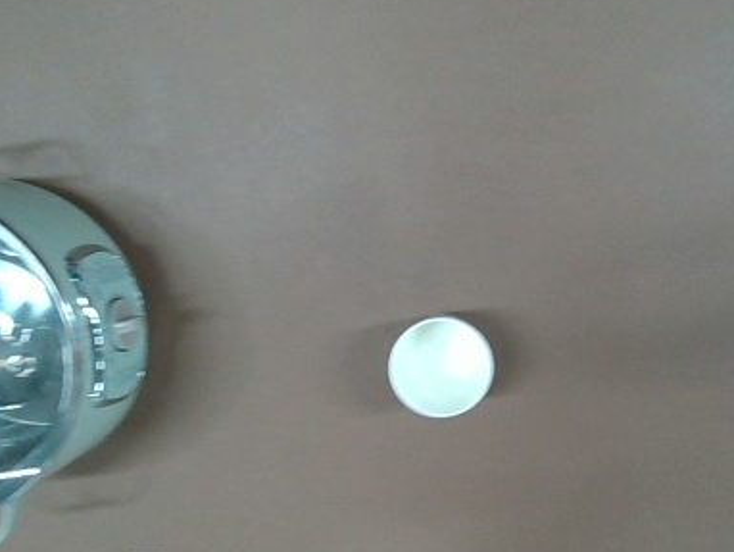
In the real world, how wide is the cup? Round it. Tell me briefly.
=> I'd say 8 centimetres.
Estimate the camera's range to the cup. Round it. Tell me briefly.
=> Roughly 56 centimetres from the viewpoint.
